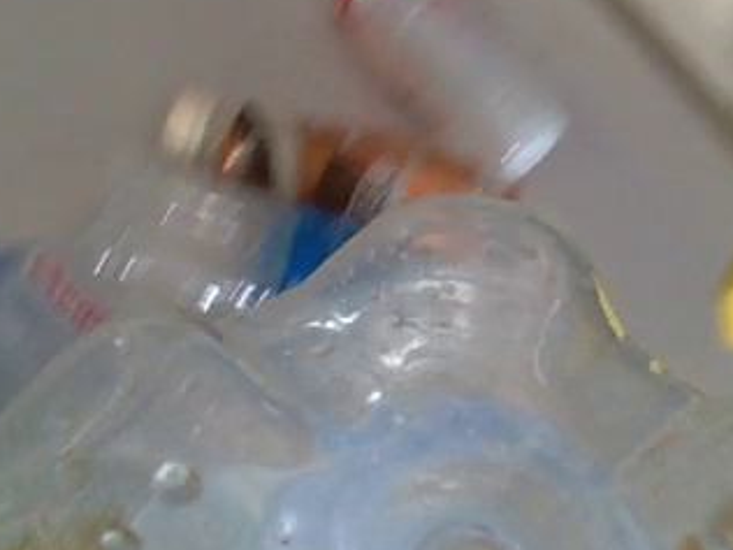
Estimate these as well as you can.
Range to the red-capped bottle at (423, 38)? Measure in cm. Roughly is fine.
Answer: 48 cm.
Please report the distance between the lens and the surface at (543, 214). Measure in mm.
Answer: 521 mm.
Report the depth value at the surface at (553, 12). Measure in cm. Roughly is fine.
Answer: 62 cm.
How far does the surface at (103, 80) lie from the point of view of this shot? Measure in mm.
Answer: 432 mm.
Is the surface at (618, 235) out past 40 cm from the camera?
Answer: Yes.
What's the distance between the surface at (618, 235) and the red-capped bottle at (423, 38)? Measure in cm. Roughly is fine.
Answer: 17 cm.
